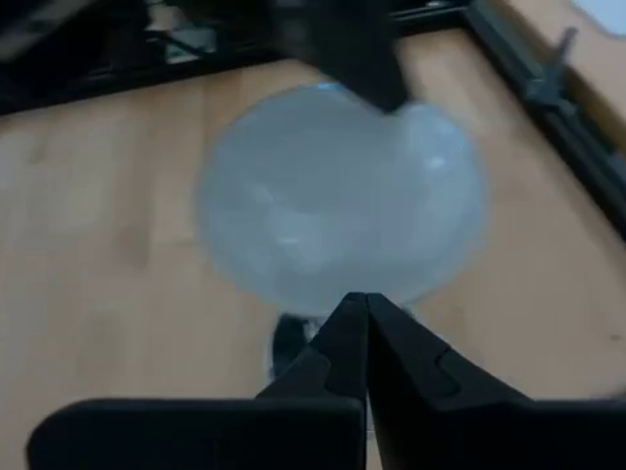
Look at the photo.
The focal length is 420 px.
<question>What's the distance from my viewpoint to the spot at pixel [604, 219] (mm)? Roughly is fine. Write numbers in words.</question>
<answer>Three hundred five millimetres</answer>
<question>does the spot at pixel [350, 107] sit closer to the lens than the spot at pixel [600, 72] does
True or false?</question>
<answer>True</answer>
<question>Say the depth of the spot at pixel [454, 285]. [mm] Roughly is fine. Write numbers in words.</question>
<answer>Two hundred eighty-eight millimetres</answer>
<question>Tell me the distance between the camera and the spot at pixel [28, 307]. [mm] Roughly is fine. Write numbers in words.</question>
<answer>Three hundred eighteen millimetres</answer>
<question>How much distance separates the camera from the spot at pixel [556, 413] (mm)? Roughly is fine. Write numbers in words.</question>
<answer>Thirty-five millimetres</answer>
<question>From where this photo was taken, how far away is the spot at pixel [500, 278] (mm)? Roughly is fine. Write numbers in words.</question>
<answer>Two hundred eighty-seven millimetres</answer>
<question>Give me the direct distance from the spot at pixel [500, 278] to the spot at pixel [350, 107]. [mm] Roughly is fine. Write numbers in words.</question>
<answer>One hundred ninety-four millimetres</answer>
